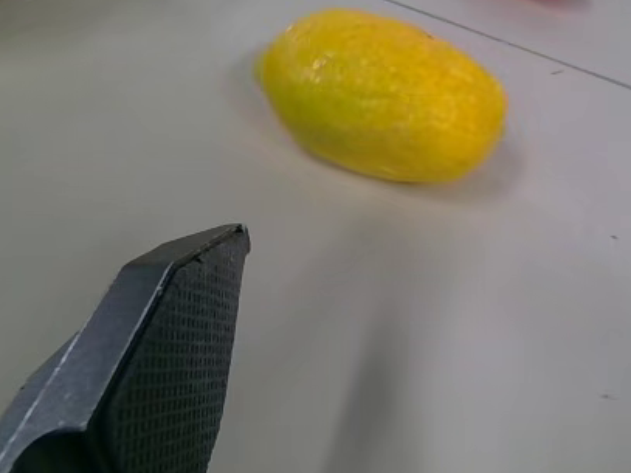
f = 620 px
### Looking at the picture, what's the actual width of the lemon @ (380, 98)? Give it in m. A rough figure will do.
Roughly 0.05 m

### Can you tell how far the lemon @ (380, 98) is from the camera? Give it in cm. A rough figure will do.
Roughly 18 cm

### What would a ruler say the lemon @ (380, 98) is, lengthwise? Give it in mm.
Roughly 75 mm

